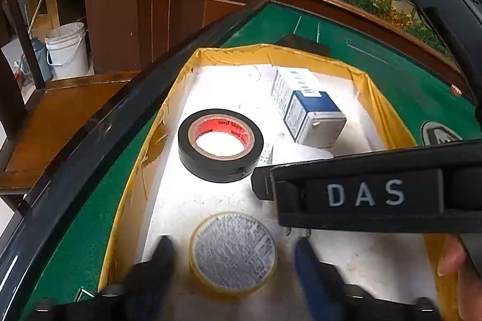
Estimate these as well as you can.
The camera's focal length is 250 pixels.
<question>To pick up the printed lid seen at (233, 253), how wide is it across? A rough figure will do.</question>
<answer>around 4 centimeters</answer>
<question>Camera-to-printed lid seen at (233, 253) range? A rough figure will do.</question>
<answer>around 10 centimeters</answer>
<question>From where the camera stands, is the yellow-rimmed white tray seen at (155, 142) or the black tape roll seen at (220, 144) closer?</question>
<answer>the yellow-rimmed white tray</answer>
